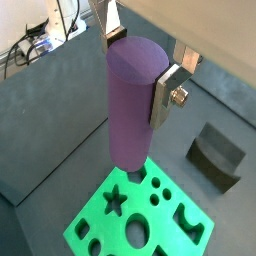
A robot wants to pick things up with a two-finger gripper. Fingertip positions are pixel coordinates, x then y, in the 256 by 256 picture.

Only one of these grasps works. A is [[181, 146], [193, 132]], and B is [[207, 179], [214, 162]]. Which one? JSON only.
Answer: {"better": "B", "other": "slips"}

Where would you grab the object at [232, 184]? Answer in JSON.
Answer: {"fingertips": [[209, 182], [221, 166]]}

